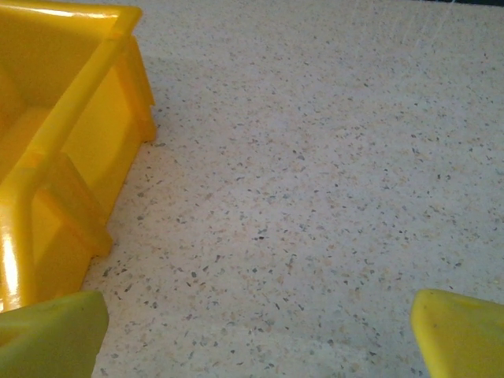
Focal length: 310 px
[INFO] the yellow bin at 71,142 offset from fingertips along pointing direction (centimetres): 7.0
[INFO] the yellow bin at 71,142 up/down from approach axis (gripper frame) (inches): 1.2 up
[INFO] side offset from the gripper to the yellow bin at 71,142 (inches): 3.4 left
